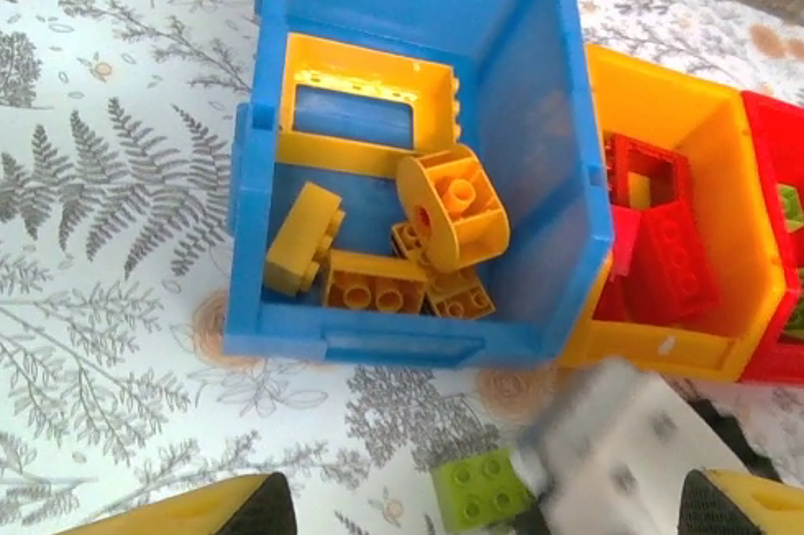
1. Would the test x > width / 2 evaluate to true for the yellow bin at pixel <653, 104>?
yes
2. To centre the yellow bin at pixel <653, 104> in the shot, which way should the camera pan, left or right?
right
